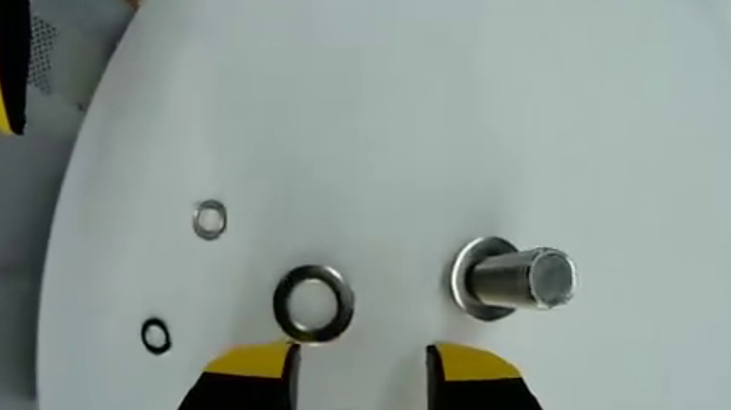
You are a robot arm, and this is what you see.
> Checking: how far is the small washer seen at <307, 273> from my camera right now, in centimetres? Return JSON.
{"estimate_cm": 15.5}
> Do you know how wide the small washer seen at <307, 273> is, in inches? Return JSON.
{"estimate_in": 1.4}
